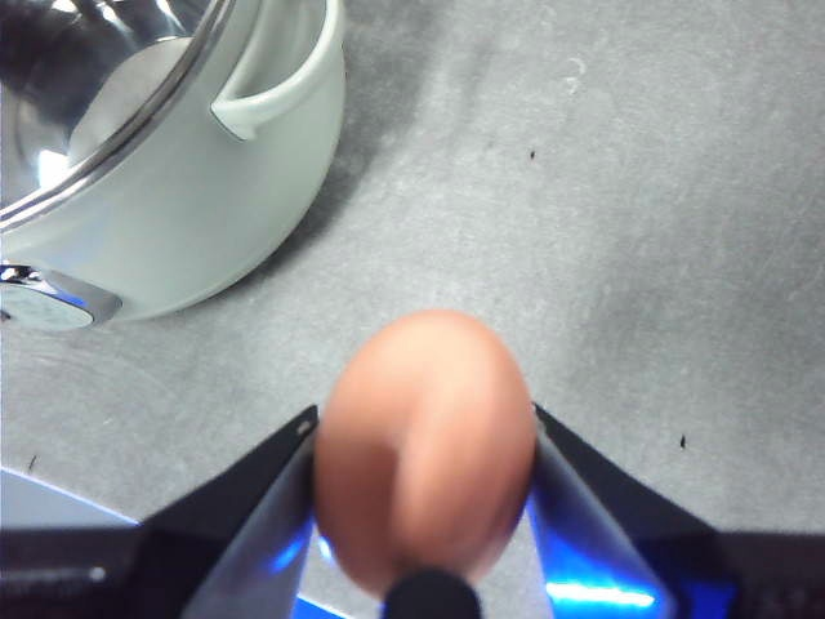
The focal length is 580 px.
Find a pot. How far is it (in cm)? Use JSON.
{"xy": [173, 125], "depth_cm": 20.9}
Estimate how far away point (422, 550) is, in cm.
8.7
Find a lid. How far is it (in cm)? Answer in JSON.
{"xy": [90, 67], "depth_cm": 36.4}
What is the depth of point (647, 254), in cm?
29.5
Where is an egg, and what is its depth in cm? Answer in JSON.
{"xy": [426, 441], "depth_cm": 9.3}
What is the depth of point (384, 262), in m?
0.321
